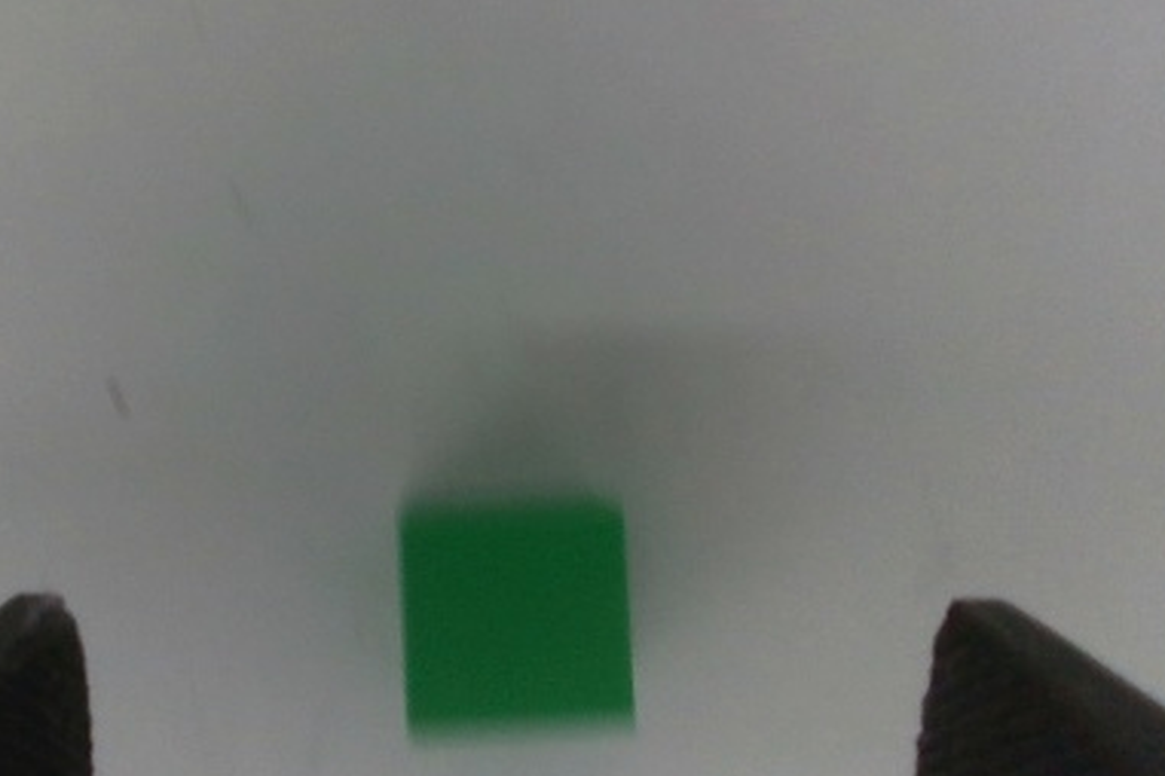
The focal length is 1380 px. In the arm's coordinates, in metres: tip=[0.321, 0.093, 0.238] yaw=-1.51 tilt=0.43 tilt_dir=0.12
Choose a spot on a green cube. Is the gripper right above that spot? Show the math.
Green cube: pixel (515, 609)
Where the gripper would land: (482, 533)
Error right in the picture ≈ 0.008 m
Error up in the picture ≈ -0.017 m
Picture right, in the arm's axes = (cos(yaw), sin(yaw)) = (cos(-1.51), sin(-1.51)) = (0.061, -0.998)
Picture up, in the arm's axes = (-sin(yaw), cos(yaw)) = (0.998, 0.061)
Move = error right × picture right + error up × picture up = 0.008 × (0.061, -0.998) + (-0.017) × (0.998, 0.061) = (-0.016, -0.009) m
Goal = tip + move = (0.321, 0.093) + (-0.016, -0.009) = (0.305, 0.084) m
Length of the move = √((-0.016)² + (-0.009)²) = 0.018 m
Lined up (within 0.02 m)? 0.018 < 0.02, so yes
